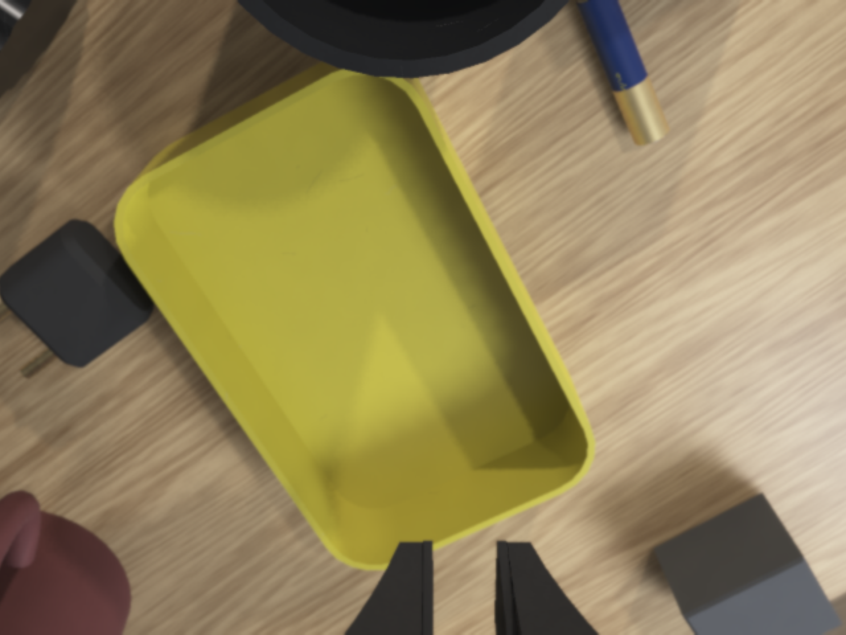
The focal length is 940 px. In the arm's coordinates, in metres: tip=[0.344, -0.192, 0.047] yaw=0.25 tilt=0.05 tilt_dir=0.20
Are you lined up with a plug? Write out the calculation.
Plug: at (72, 296)
Spot straight below the gripper: (423, 258)
Gap right in the picture ≈ -0.101 m
Gap up in the picture ≈ -0.002 m
Picture right, in the arm's axes = (cos(yaw), sin(yaw)) = (cos(0.25), sin(0.25)) = (0.969, 0.247)
Picture up, in the arm's axes = (-sin(yaw), cos(yaw)) = (-0.247, 0.969)
Move = gap right * picture right + gap up * picture up = -0.101 * (0.969, 0.247) + (-0.002) * (-0.247, 0.969) = (-0.097, -0.027) m
Target = tip + move = (0.344, -0.192) + (-0.097, -0.027) = (0.247, -0.219) m
Length of the move = sqrt((-0.097)^2 + (-0.027)^2) = 0.101 m
Lined up (within 0.02 m)? 0.101 >= 0.02, so no
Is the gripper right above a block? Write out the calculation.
Block: at (744, 576)
Spot straight below the gripper: (423, 258)
Gap right in the picture ≈ 0.102 m
Gap up in the picture ≈ -0.099 m
Picture right, in the arm's axes = (cos(yaw), sin(yaw)) = (cos(0.25), sin(0.25)) = (0.969, 0.247)
Picture up, in the arm's axes = (-sin(yaw), cos(yaw)) = (-0.247, 0.969)
Move = gap right * picture right + gap up * picture up = 0.102 * (0.969, 0.247) + (-0.099) * (-0.247, 0.969) = (0.123, -0.071) m
Target = tip + move = (0.344, -0.192) + (0.123, -0.071) = (0.467, -0.263) m
Length of the move = sqrt(0.123^2 + (-0.071)^2) = 0.142 m
Lined up (within 0.02 m)? 0.142 >= 0.02, so no
